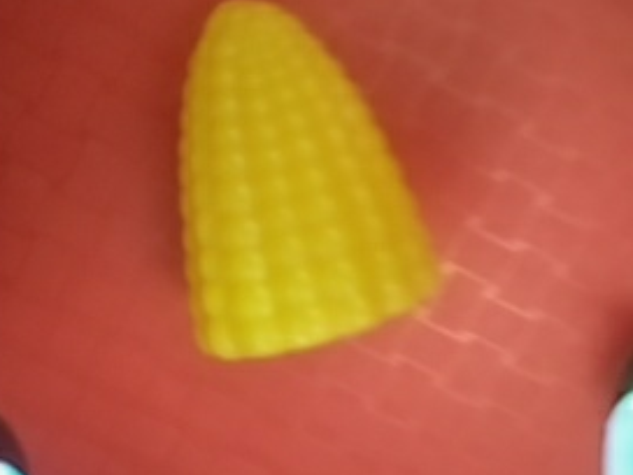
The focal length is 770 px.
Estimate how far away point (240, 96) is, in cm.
9.0
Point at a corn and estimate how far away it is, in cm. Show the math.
Location: (294, 192)
Edge pixels: (224, 4), (331, 343)
Size in the image = sqrt((331 - 224)^2 + (343 - 4)^2) = 355 px
Physical size ≈ 4.3 cm
Distance = focal length * physical size / size in the image = 770 * 4.3 / 355 = 9.3 cm
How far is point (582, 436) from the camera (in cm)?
12.4
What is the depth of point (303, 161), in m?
0.087
